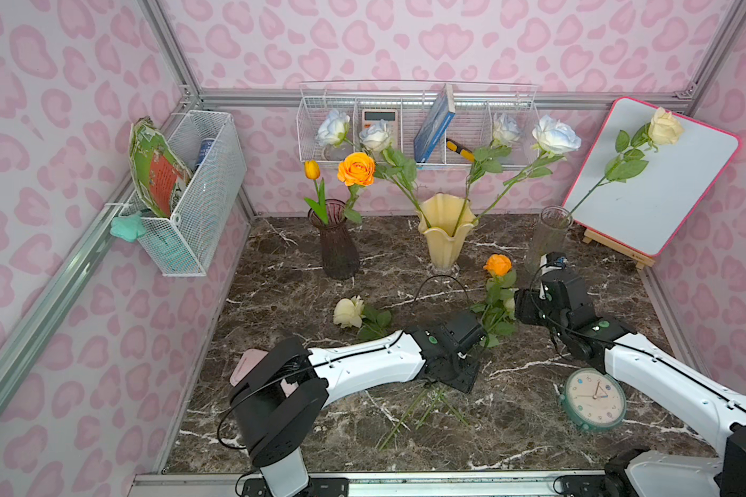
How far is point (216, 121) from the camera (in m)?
1.01
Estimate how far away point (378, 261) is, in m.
1.12
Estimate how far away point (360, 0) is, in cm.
83.7
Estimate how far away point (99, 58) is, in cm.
70.2
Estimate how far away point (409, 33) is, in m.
0.88
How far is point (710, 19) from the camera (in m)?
0.85
